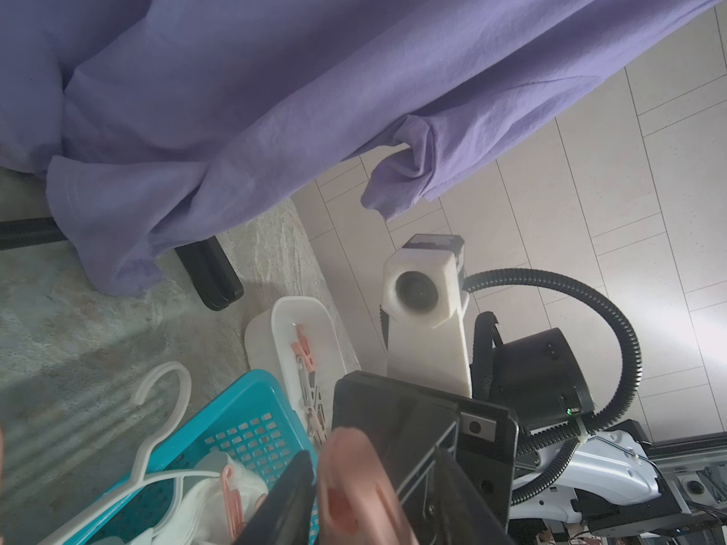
Which of these two is further from the camera: pixel (363, 475), pixel (459, 133)?
Answer:
pixel (459, 133)
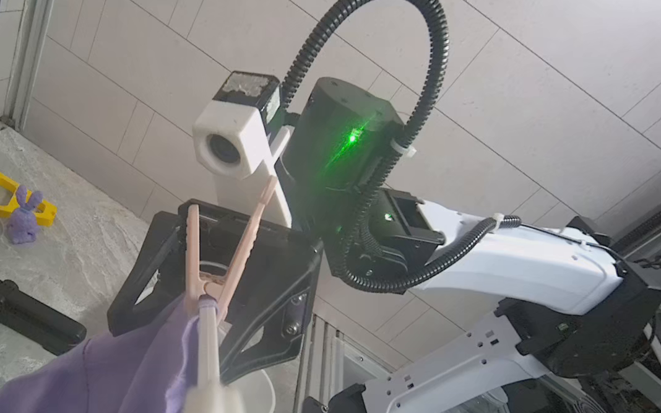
Which of these two is further from the camera: pixel (9, 371), pixel (145, 134)?
Answer:
pixel (145, 134)
